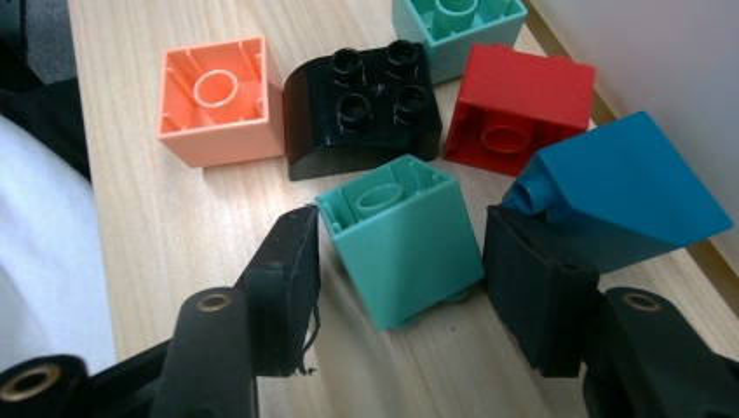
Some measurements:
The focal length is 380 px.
**Give the depth of the red brick at (520, 105) relative to the camera.**
9.2 cm

**Is the blue sloped brick at (624, 187) at less than 6 cm from the camera? (Y/N)**
N

**Roughly how much farther back than the teal brick at (410, 262) is the mint brick at (457, 26)?**
3.7 cm

**which of the spot at (94, 101) and the black rounded brick at (366, 105) does the camera see from farther away**
the spot at (94, 101)

**distance from camera to the salmon brick at (216, 100)?**
11.6 cm

**Find the depth of the spot at (42, 305).**
14.2 cm

**Distance of the teal brick at (410, 262) relative to the spot at (295, 229)?**
2.6 cm

**In this picture, how far from the camera is the spot at (295, 229)?**
8.3 cm

